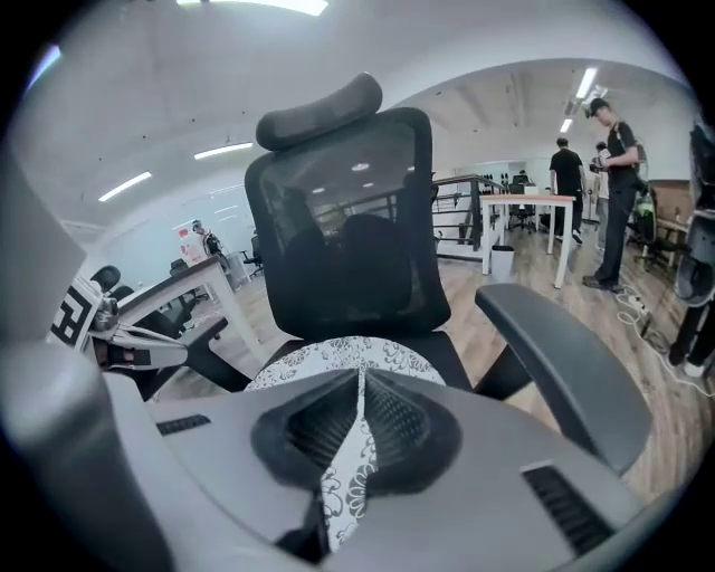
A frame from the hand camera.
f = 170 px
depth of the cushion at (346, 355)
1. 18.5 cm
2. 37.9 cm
2.
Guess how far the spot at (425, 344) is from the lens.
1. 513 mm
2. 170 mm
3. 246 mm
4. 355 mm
4.
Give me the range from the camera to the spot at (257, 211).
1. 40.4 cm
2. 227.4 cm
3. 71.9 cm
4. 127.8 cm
1.
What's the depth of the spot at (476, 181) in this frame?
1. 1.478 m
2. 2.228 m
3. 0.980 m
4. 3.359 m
1.
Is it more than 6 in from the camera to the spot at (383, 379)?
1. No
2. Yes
1.
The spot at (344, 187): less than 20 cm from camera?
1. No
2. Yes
1.
